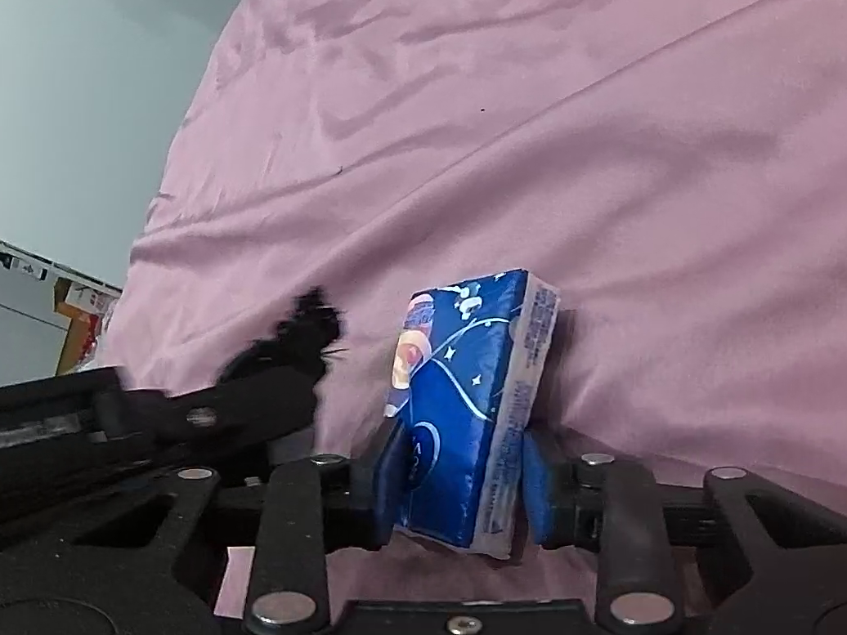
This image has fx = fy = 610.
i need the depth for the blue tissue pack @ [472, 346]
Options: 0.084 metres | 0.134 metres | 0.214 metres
0.134 metres
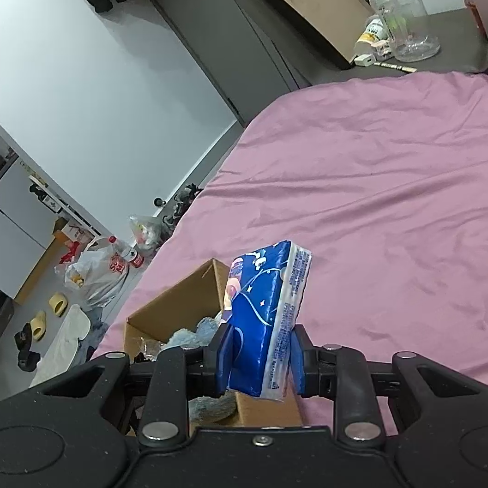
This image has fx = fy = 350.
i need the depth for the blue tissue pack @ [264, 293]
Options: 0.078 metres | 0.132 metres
0.132 metres
